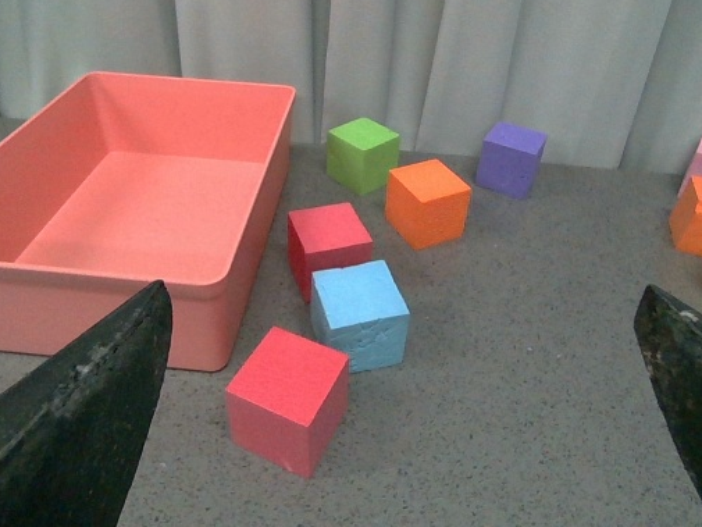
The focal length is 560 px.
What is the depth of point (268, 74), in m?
0.684
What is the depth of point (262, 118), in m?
0.641
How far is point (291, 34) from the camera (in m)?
0.653
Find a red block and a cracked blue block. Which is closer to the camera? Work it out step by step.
Red block: pixel (285, 399), depth ≈ 33.6 cm
Cracked blue block: pixel (359, 316), depth ≈ 40.0 cm
Compare the depths: 33.6 < 40.0
Closer to the camera: red block
